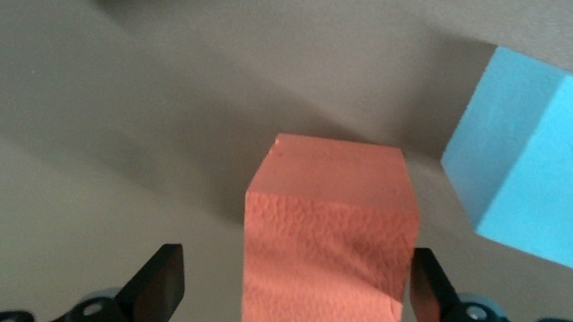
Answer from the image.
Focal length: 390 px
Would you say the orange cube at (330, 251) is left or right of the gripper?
right
